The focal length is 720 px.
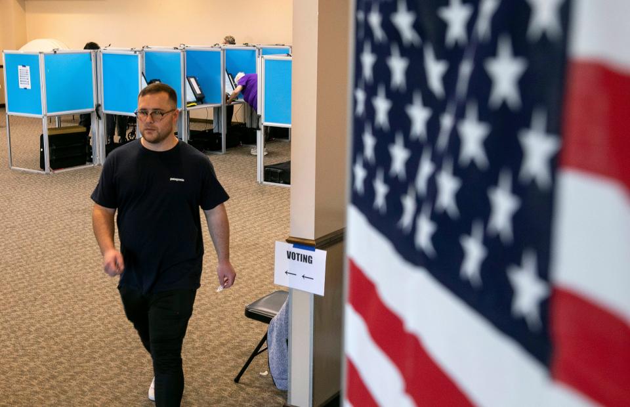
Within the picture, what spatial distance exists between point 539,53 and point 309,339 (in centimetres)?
284

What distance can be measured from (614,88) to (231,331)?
408 cm

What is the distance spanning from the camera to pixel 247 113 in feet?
43.3

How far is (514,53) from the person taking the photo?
618mm

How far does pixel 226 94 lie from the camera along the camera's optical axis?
11.4 meters

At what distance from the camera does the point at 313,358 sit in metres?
3.34

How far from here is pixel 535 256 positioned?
61cm

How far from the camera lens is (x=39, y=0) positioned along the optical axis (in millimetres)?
18078

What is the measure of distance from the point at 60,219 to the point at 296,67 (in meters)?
4.71

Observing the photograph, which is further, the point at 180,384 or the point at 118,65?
the point at 118,65

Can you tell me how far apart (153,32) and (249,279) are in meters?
12.3

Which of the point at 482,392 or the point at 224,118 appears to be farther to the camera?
the point at 224,118

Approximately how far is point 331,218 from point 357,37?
2.28 m

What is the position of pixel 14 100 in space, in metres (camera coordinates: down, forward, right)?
(-1.33, 9.34, -3.88)

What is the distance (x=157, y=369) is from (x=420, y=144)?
2.47 metres

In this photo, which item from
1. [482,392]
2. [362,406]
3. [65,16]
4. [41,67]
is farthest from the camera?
[65,16]

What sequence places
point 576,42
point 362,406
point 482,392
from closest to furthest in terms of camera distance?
point 576,42 → point 482,392 → point 362,406

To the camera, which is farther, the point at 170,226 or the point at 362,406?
the point at 170,226

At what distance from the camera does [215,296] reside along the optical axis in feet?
16.6

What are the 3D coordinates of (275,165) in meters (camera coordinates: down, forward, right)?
(-0.47, 8.98, -0.49)

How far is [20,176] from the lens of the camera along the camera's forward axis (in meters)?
9.05

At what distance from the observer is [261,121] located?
880cm

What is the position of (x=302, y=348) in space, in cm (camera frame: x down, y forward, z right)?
(67, 335, -6)
